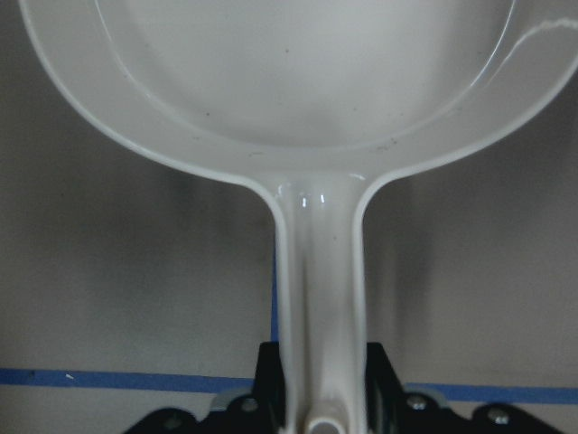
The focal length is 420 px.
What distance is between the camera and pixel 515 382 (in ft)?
0.759

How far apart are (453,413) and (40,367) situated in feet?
0.739

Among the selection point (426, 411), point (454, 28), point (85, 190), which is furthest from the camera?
point (85, 190)

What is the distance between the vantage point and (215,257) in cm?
22.5

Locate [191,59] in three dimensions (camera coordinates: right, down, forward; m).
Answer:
(-0.047, -0.076, 0.200)

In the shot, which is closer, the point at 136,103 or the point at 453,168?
the point at 136,103

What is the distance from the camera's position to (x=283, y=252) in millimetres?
144

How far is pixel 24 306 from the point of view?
23.2 cm

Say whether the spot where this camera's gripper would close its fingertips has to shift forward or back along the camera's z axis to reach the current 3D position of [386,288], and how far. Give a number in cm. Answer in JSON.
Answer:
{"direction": "forward", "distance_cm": 6.5}

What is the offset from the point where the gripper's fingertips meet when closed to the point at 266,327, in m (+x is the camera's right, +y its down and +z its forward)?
(-0.025, 0.002, 0.069)

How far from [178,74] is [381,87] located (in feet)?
0.319

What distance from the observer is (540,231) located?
219mm

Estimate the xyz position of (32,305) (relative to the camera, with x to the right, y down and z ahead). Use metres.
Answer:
(-0.143, 0.048, 0.231)

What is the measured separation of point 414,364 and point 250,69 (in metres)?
0.178

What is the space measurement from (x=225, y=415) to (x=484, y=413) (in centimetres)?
6.7

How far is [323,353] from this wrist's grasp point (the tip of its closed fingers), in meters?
0.020

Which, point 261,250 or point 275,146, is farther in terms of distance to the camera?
point 261,250

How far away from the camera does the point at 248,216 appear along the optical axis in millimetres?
221

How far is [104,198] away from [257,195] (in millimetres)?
82

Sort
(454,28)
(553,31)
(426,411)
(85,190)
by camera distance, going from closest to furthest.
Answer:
(426,411) < (553,31) < (454,28) < (85,190)

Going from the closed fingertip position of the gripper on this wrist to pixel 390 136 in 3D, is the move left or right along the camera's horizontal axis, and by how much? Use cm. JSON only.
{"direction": "right", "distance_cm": 3.5}

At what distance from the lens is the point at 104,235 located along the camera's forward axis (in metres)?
0.225

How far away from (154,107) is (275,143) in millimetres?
57

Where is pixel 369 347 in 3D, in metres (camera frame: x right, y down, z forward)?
(0.028, 0.046, 0.149)

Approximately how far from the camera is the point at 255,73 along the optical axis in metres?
0.200

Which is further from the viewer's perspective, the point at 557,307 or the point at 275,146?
the point at 557,307

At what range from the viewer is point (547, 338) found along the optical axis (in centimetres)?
22.8
